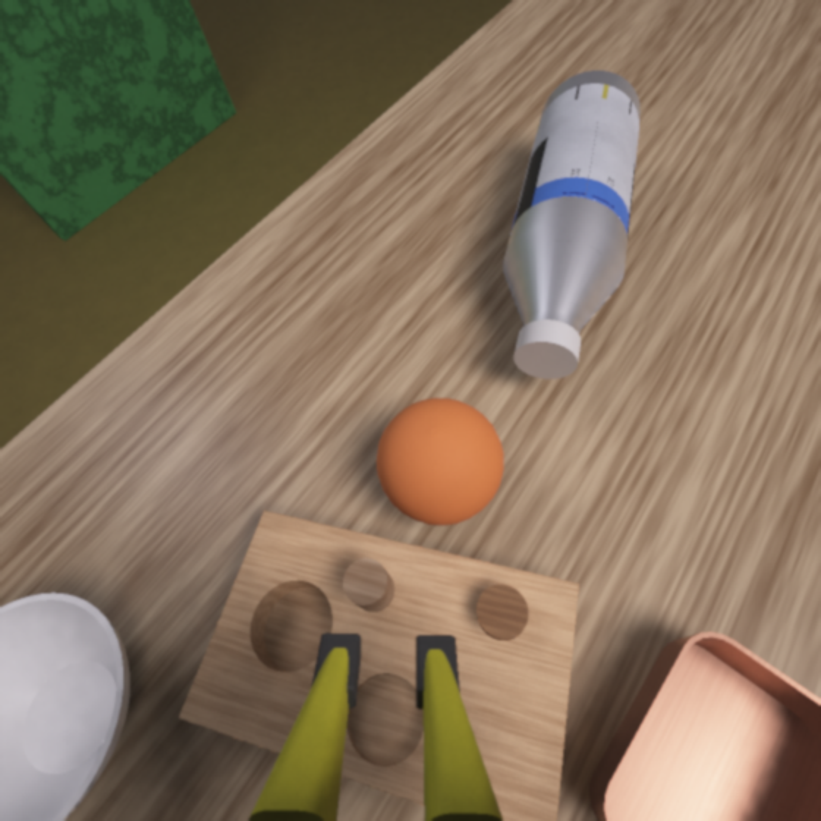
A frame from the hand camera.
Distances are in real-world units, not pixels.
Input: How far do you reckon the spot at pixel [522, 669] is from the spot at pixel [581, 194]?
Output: ~21.9 cm
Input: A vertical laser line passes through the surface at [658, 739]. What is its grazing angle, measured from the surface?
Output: ~90°
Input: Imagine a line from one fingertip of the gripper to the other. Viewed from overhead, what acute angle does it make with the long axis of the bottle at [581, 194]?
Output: ~75°
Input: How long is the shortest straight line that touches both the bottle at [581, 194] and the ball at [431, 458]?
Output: ~3.6 cm
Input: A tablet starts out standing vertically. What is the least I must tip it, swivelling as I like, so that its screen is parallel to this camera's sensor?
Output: ~59°
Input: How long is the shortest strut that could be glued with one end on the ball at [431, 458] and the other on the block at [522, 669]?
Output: ~1.0 cm
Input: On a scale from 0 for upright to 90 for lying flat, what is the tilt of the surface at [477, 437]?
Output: ~52°
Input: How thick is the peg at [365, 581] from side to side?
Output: ~1.7 cm
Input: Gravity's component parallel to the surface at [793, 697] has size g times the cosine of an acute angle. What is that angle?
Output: ~1°
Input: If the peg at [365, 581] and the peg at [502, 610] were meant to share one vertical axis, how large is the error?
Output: ~5.2 cm
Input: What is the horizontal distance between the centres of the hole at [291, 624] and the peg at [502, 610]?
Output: ~8.5 cm
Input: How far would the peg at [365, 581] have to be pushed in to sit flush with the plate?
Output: ~1.9 cm
